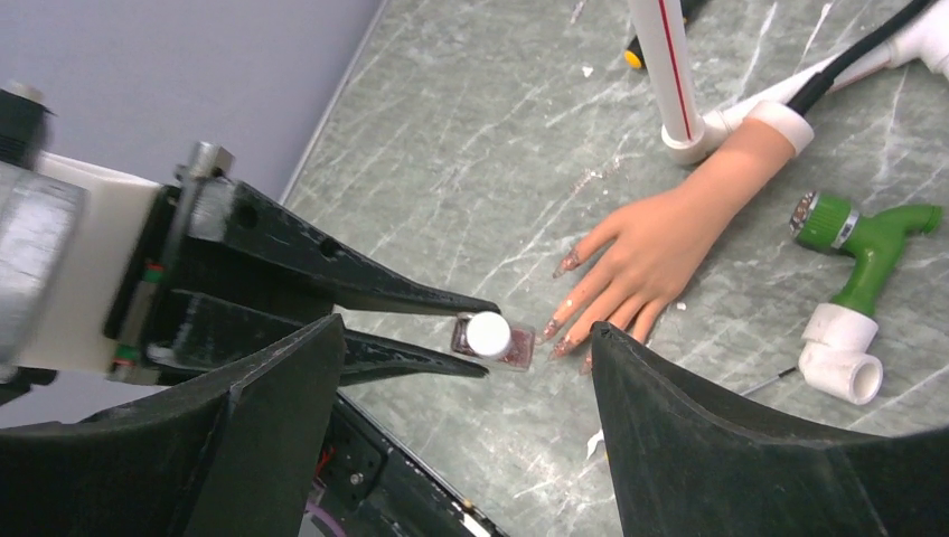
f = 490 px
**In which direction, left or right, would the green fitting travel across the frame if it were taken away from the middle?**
Right

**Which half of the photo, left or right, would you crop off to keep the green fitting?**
Left

